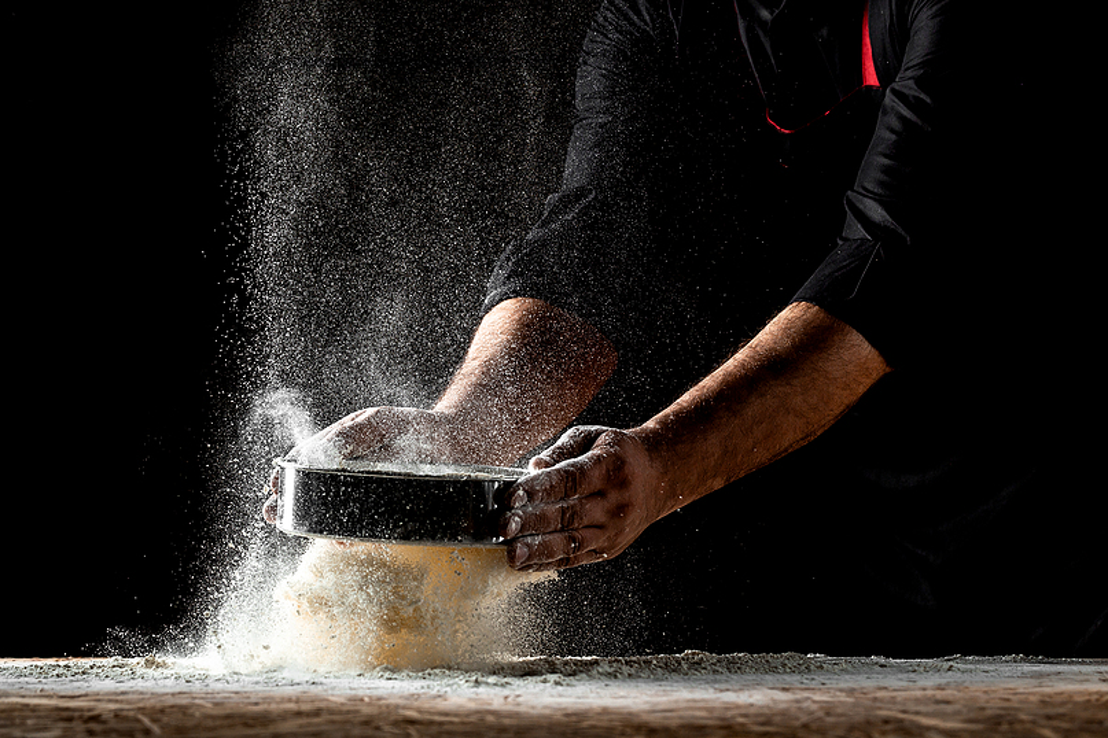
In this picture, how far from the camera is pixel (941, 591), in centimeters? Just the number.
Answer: 170.2
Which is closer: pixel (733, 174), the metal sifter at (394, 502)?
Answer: metal sifter at (394, 502)
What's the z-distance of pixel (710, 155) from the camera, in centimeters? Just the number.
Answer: 181.3
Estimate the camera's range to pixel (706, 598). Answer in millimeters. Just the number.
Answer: 1827
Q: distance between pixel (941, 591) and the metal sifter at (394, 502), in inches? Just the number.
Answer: 29.8
